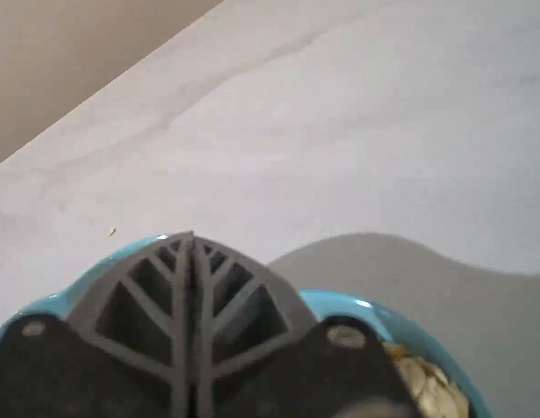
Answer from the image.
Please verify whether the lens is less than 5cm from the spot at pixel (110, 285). no
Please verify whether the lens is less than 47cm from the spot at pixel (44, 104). no
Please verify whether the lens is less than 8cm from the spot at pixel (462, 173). no
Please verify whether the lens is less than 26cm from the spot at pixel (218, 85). no
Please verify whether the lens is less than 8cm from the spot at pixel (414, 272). no
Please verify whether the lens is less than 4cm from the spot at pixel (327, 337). no
